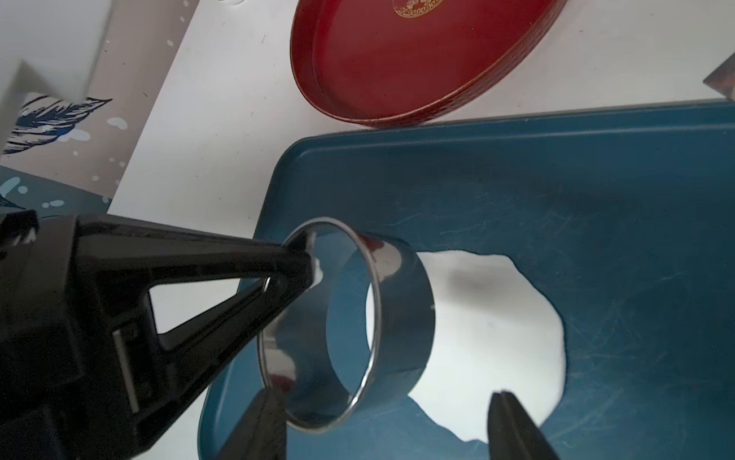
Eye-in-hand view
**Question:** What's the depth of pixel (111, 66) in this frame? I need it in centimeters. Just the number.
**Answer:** 64.0

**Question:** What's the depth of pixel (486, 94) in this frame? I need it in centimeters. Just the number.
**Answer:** 27.7

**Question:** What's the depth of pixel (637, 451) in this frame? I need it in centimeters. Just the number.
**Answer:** 17.5

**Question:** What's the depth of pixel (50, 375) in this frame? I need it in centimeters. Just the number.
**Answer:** 10.0

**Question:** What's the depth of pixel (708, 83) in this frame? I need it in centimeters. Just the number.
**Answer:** 19.4

